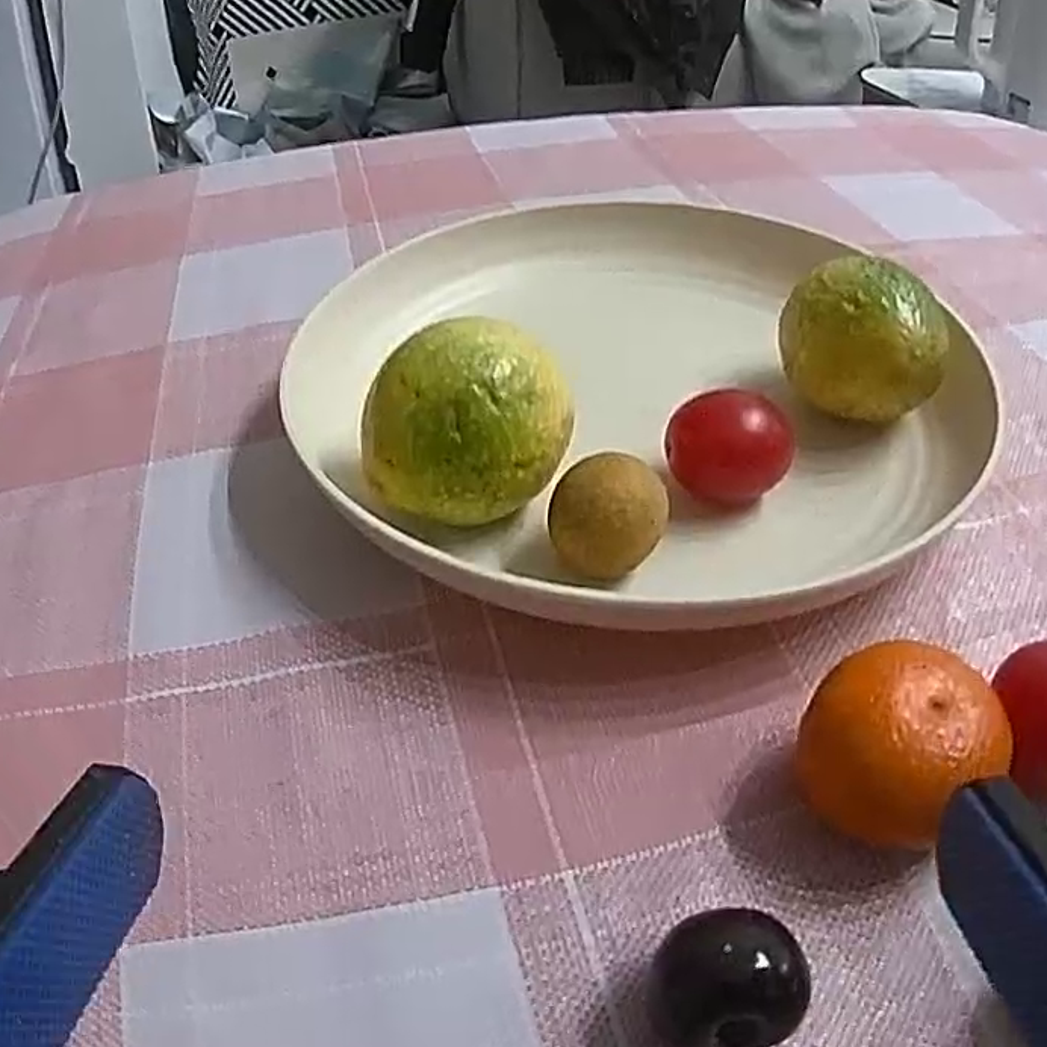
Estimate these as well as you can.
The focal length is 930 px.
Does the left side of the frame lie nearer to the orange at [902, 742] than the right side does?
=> No
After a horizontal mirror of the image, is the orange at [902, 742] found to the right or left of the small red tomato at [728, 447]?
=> Left
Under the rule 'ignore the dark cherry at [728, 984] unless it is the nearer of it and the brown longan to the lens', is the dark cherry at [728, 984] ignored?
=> No
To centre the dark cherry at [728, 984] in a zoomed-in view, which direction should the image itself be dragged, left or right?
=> Left
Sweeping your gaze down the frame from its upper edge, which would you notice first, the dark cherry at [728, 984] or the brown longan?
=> The brown longan
